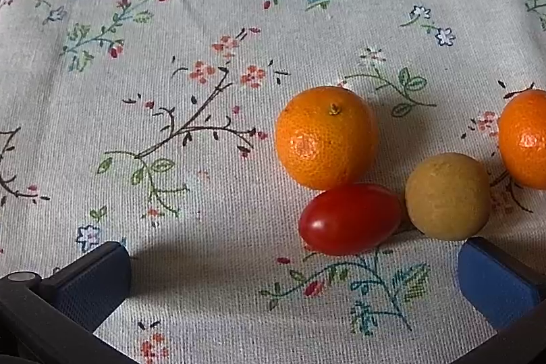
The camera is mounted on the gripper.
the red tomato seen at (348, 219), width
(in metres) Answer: 0.021 metres
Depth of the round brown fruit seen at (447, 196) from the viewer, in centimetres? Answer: 13.9 centimetres
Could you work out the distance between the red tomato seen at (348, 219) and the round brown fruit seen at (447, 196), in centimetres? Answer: 2.9 centimetres
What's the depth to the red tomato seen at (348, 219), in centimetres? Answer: 14.3 centimetres
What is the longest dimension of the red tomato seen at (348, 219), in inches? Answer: 1.3 inches
